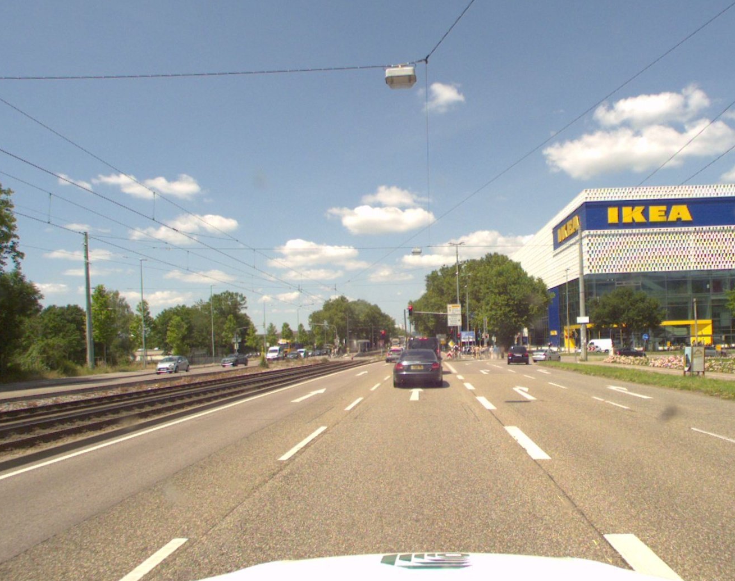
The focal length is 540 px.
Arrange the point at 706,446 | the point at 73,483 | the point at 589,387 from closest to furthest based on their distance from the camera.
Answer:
1. the point at 73,483
2. the point at 706,446
3. the point at 589,387

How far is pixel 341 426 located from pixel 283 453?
8.95ft

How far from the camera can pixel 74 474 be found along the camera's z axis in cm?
707

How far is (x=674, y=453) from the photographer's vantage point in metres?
6.94

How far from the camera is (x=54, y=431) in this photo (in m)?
10.7

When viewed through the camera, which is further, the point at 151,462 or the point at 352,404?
the point at 352,404

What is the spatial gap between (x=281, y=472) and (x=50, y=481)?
2.72m

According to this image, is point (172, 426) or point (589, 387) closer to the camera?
point (172, 426)

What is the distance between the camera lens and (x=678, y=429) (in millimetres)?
8890

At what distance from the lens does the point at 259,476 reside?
6.45m

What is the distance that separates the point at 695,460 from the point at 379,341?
199ft

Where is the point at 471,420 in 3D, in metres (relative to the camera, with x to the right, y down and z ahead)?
(2.16, 2.62, 10.68)

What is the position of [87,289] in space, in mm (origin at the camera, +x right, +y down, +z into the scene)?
(-24168, 155, 50649)

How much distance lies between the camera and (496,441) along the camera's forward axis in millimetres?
8233

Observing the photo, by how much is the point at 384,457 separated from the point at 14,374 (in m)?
39.2

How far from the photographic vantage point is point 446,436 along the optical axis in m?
8.82

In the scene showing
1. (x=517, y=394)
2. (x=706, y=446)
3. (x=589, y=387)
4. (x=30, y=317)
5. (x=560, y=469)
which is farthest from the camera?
(x=30, y=317)

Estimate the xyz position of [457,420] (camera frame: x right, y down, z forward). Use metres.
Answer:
(1.88, 2.62, 10.73)

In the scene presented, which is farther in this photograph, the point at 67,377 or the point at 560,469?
the point at 67,377

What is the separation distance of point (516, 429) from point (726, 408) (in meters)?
6.18

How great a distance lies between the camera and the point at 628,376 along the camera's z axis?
21727mm

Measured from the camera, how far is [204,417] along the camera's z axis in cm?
1251

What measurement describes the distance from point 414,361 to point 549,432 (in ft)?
34.9
